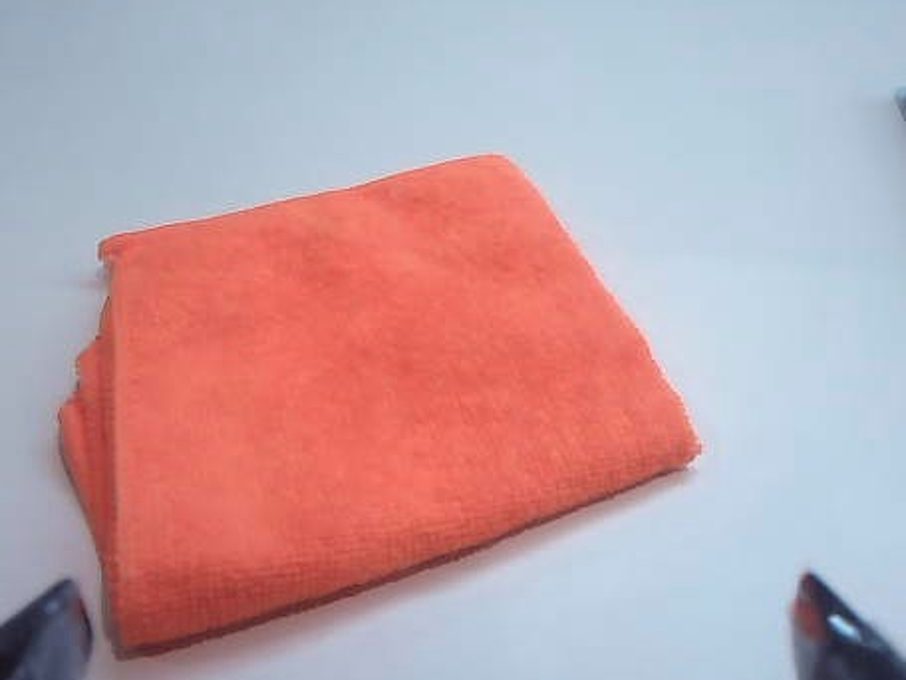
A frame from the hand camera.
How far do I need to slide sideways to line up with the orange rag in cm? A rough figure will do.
4 cm left.

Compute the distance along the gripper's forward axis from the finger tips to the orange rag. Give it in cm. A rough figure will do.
Approximately 14 cm.

